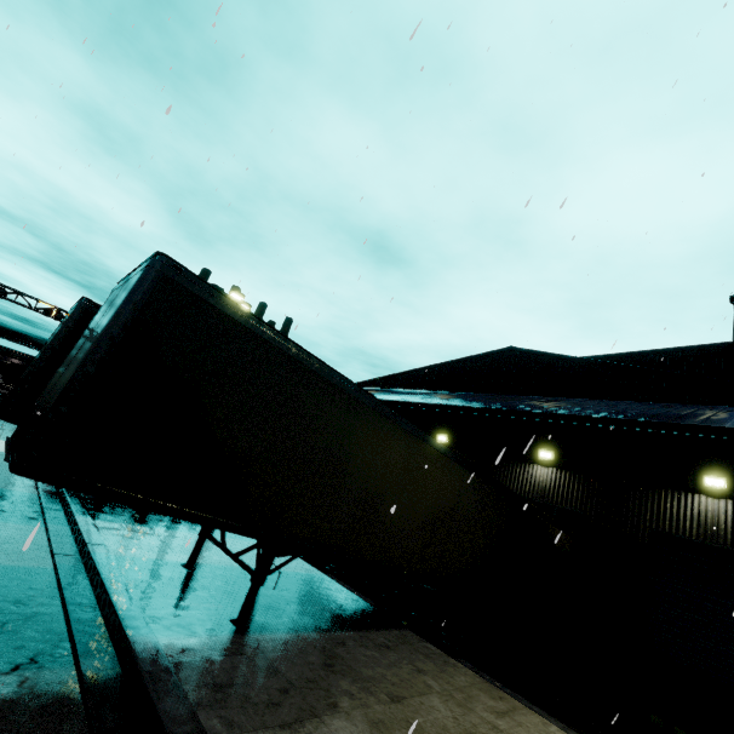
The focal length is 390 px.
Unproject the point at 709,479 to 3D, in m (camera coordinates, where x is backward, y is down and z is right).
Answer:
(-11.94, 3.45, 10.46)

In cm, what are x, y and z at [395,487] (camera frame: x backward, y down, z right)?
(-766, 239, 57)

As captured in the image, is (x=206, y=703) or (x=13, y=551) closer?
(x=206, y=703)

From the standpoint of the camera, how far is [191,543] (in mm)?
8956

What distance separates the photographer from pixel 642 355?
49.7ft

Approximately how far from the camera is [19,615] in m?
4.75

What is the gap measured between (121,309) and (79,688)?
396cm

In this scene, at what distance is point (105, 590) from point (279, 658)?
2626 millimetres

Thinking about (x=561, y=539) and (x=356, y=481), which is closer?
(x=356, y=481)

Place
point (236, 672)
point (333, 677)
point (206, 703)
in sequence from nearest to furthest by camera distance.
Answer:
point (206, 703)
point (236, 672)
point (333, 677)

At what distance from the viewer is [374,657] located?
6.09m

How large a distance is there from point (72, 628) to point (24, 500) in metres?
6.21

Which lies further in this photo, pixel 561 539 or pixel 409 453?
pixel 561 539

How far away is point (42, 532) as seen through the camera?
7.56m

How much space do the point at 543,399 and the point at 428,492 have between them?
29.5 feet

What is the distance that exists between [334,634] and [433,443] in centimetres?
392

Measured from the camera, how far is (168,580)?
6.48m

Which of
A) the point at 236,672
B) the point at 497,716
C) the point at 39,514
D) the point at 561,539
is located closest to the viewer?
the point at 236,672

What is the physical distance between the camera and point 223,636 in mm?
5249

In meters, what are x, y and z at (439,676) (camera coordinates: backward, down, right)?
(-6.13, 4.86, 1.13)

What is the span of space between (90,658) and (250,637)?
1.92 meters

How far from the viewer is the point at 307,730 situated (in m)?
3.93

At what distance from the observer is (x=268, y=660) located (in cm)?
500
